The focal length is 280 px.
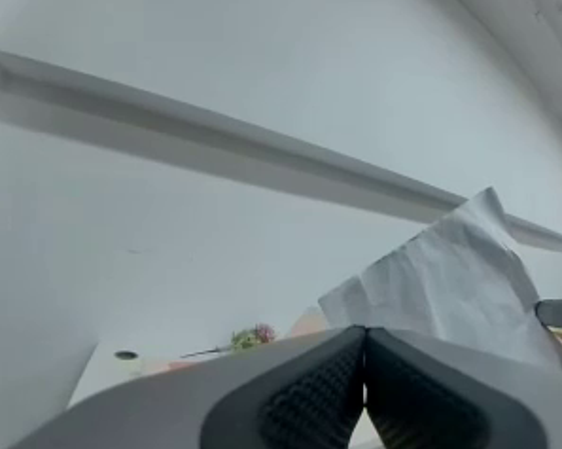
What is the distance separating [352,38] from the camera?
1.060 metres

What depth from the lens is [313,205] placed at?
3.727ft

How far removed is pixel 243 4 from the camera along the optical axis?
0.873 metres

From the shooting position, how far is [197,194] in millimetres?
973

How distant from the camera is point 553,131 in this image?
2.158 m

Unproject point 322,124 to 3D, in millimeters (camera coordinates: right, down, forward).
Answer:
(141, -362, 983)

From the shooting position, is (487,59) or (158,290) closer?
(158,290)

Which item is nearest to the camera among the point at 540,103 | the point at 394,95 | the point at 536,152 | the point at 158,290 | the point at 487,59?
the point at 158,290

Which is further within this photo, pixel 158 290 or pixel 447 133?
pixel 447 133

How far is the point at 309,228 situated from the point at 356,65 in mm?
716

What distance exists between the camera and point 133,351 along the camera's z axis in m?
0.862

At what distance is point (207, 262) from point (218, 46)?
70.3cm

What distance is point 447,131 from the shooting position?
4.220 feet

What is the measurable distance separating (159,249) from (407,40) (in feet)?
4.881

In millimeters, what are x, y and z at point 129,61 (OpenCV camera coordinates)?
(-461, -447, 743)

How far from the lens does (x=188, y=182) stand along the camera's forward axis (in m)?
0.962

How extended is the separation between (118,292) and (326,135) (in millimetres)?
854

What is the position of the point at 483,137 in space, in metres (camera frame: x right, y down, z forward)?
(1.266, -0.545, 1.448)

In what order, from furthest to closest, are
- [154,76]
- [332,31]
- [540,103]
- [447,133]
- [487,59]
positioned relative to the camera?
[540,103] > [487,59] > [447,133] > [332,31] > [154,76]

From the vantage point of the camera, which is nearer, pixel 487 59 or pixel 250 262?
pixel 250 262

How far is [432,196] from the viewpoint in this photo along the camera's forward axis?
1.367 m

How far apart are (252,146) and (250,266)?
430mm

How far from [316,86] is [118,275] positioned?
0.918 metres
